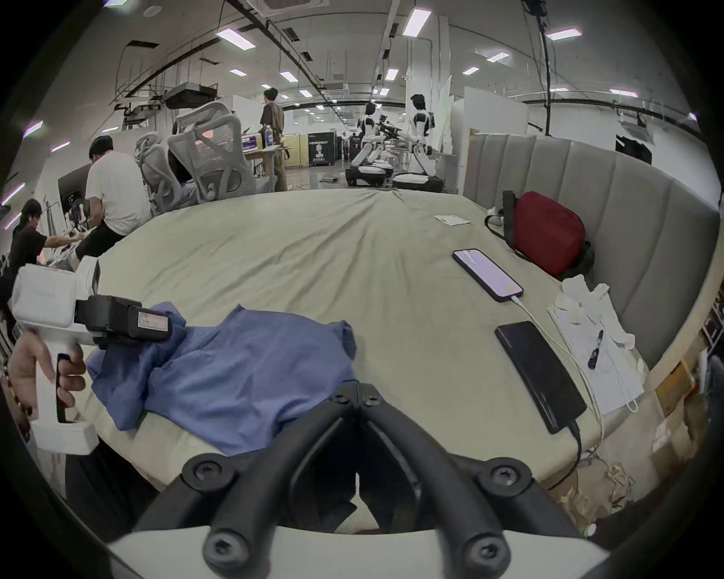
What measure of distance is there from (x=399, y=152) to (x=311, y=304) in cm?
410.3

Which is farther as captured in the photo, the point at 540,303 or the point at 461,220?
the point at 461,220

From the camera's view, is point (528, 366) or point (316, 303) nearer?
point (528, 366)

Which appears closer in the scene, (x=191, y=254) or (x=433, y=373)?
(x=433, y=373)

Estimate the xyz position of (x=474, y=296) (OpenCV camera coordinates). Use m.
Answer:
(0.184, 0.011, 0.322)

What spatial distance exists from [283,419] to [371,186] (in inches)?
149.12

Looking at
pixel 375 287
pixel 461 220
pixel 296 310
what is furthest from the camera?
pixel 461 220

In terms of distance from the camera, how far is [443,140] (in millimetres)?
2693

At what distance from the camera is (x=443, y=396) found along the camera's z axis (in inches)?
7.53

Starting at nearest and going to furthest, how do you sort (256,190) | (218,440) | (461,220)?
(218,440) < (461,220) < (256,190)

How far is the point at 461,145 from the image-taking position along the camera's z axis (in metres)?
2.341

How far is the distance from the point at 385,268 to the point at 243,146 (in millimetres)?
2187

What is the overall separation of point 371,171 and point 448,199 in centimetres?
288.9

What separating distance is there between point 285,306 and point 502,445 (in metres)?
0.315

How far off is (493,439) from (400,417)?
0.542ft

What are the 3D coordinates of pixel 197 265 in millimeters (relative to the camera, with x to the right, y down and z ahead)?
(-370, -55, 389)

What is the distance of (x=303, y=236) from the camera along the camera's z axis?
1.606ft

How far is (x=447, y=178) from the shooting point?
9.635 feet

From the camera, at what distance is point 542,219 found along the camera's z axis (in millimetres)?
383

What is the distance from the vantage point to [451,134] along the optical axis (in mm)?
2615

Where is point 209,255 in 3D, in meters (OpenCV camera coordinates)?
(-0.365, -0.082, 0.424)

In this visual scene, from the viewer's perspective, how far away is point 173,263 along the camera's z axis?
1.315ft

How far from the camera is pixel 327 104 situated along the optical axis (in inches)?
191.45
